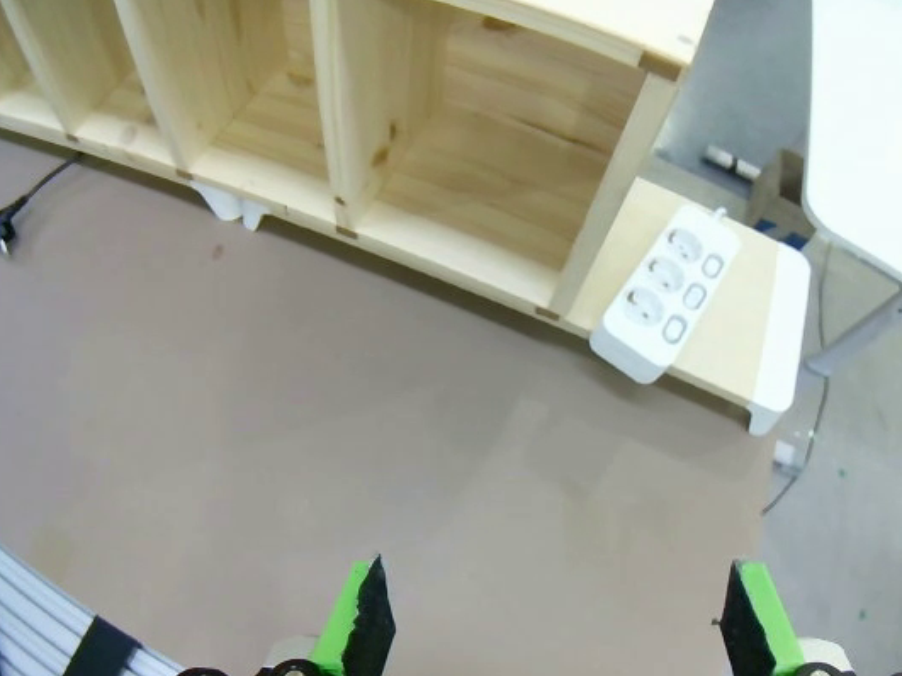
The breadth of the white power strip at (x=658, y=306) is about 6.9 cm.
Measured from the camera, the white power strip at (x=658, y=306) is 50.6 cm away.
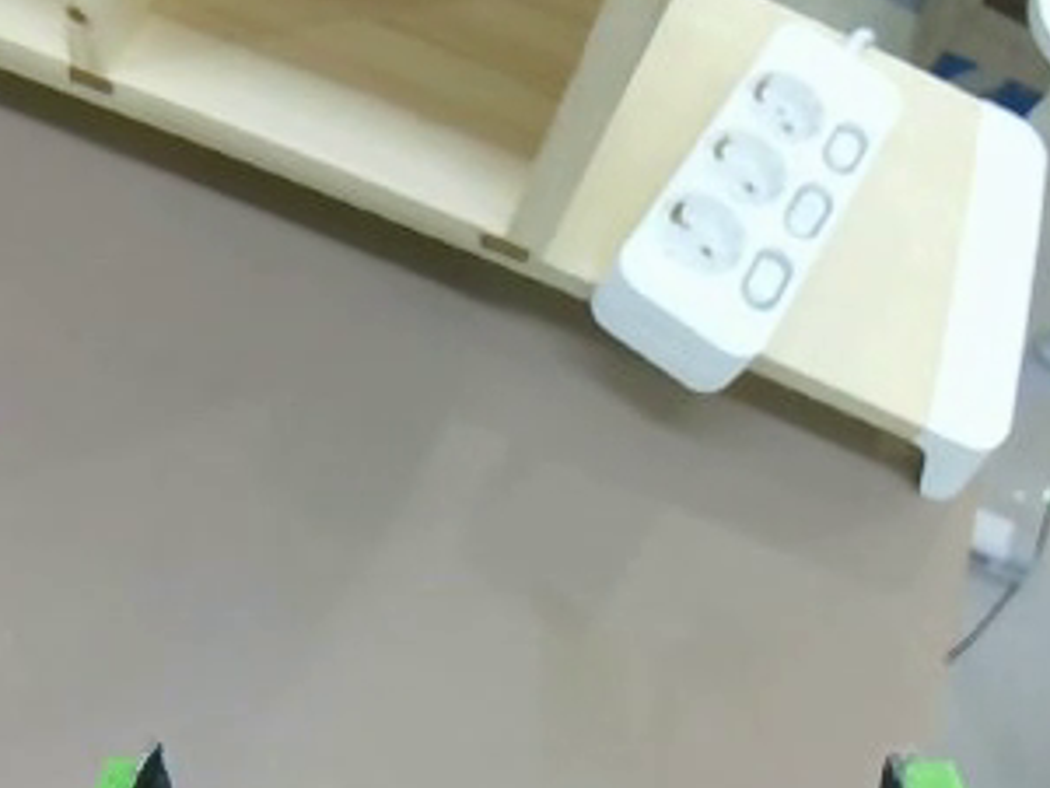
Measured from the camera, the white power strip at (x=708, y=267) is 49.5 cm away.
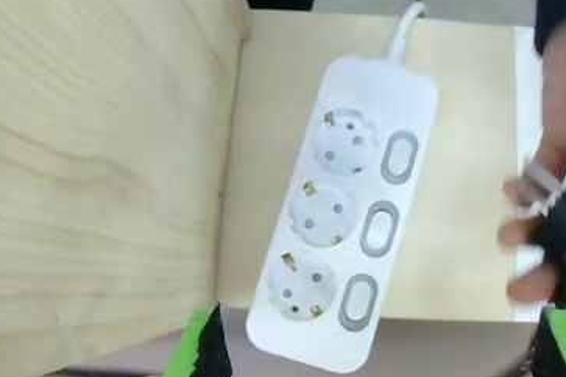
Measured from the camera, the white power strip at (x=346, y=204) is 31.2 cm away.
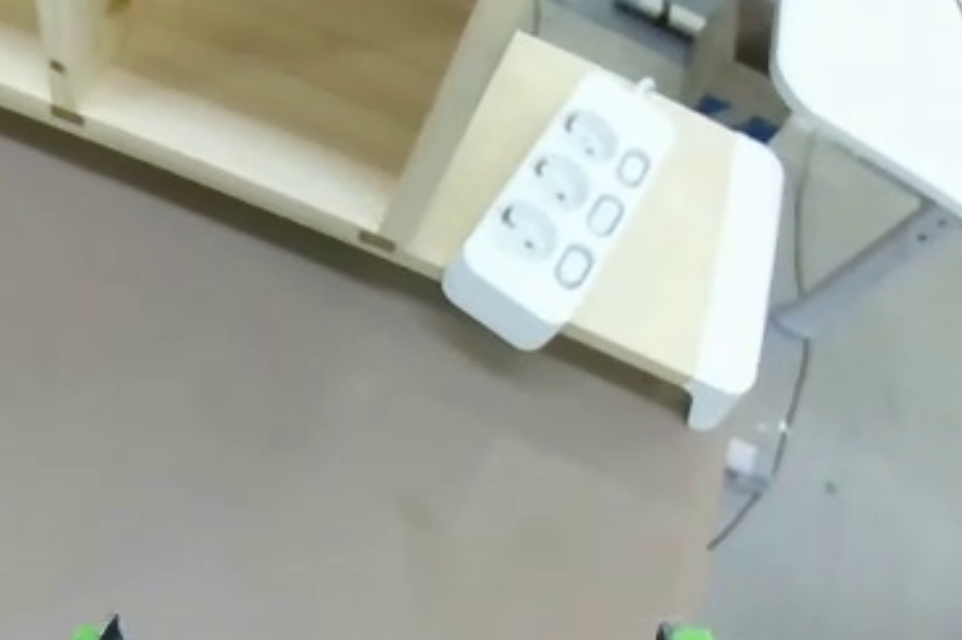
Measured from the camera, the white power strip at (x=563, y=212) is 50.9 cm away.
